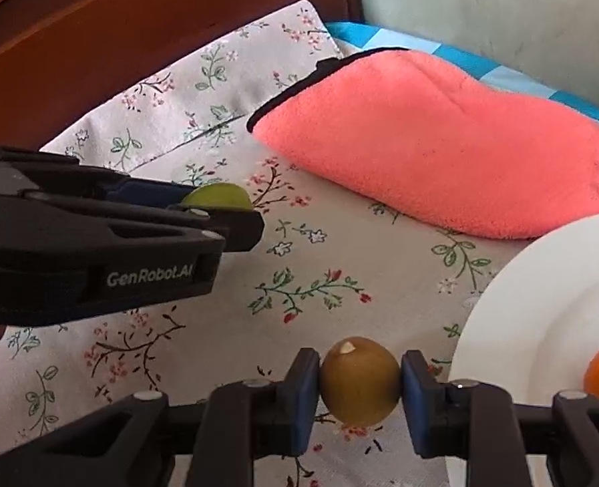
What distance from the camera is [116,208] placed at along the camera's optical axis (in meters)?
0.148

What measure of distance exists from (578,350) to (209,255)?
148 mm

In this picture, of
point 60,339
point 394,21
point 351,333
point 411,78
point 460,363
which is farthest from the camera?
point 394,21

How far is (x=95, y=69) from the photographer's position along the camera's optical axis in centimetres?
34.3

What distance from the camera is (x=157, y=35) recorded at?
1.176ft

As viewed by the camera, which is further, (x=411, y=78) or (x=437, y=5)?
(x=437, y=5)

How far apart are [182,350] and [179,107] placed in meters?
0.201

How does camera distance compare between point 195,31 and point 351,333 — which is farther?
point 195,31

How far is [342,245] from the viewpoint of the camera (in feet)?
0.826

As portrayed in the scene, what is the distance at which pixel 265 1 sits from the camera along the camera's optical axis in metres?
0.399

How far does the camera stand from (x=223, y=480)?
0.209ft

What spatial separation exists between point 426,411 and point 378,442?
0.093m

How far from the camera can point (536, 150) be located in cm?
23.8

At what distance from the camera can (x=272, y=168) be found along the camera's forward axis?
1.008ft

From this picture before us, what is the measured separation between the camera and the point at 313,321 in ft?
0.733

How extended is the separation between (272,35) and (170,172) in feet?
0.500

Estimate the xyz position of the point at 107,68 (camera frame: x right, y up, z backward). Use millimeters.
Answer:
(-151, 133, -348)

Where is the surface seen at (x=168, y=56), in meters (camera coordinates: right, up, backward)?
(-0.109, 0.150, -0.374)

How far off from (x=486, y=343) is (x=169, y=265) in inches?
4.78

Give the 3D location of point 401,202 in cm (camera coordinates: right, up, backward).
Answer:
(5.3, 2.1, -25.4)

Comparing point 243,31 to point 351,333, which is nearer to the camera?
point 351,333

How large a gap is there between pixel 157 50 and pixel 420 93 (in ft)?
0.703

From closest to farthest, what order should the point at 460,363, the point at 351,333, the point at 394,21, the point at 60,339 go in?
1. the point at 460,363
2. the point at 351,333
3. the point at 60,339
4. the point at 394,21
